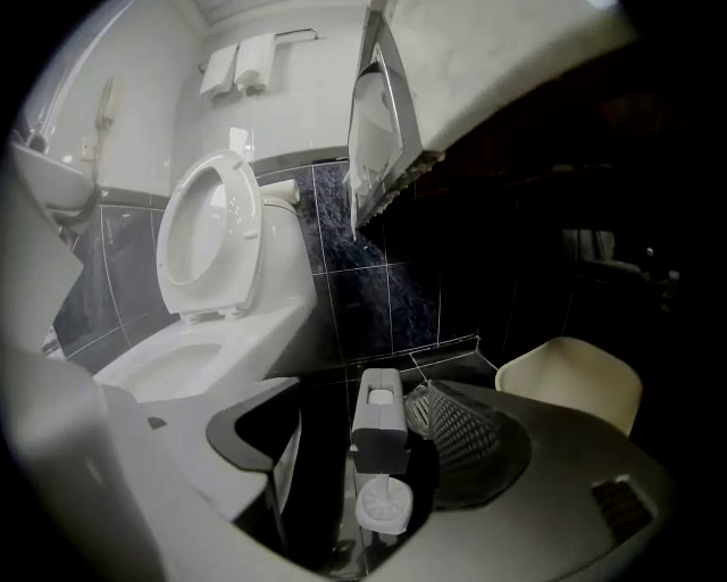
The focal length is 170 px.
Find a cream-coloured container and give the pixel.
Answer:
[567, 375]

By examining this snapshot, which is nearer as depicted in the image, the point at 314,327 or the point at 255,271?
the point at 255,271

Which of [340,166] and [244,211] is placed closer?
[244,211]

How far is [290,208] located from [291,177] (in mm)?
156

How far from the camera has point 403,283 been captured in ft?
2.232

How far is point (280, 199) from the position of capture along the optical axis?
445 millimetres

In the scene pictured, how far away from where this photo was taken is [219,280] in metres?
0.296

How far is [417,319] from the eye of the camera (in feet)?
2.408

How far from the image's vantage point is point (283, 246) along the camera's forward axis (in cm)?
42.4

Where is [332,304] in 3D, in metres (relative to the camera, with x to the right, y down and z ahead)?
(-0.125, 0.040, 0.670)

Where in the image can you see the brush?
(385, 507)

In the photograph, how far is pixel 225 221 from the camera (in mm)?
282

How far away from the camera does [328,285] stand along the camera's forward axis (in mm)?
649

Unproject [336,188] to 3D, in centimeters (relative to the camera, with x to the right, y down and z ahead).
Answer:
(-9.7, -38.0, 55.4)

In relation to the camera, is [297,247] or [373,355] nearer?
[297,247]

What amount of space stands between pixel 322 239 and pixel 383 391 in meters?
0.596

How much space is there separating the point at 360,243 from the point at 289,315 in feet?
1.260

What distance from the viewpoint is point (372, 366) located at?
73.9cm

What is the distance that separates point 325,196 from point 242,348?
1.812 ft
